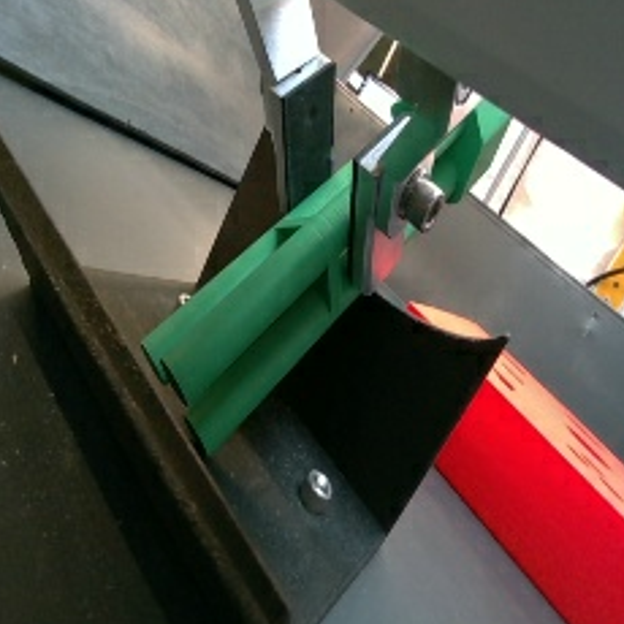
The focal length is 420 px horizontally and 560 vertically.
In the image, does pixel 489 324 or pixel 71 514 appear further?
pixel 489 324

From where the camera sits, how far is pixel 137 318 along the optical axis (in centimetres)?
15.1

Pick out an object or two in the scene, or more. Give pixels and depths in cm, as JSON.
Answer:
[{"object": "fixture", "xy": [386, 430], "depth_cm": 15.4}]

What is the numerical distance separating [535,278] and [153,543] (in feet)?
1.765

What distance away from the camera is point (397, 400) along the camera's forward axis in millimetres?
152

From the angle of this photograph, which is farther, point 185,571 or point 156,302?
point 156,302

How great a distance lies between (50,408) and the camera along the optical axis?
0.364 feet

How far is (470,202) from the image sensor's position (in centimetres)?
57.3

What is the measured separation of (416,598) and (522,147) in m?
0.591

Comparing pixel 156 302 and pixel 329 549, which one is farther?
pixel 156 302

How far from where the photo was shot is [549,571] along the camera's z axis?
8.46 inches

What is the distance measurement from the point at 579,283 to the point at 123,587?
562mm

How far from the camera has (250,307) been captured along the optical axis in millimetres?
113

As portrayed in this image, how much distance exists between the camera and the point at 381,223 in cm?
11.8

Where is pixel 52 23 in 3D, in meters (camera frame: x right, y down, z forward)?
(-0.171, -0.143, 0.279)

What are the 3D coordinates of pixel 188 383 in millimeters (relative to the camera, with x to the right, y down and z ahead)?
(-30, 13, 105)

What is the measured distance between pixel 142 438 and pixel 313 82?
9.4 cm

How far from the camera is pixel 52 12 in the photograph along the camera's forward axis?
0.917ft
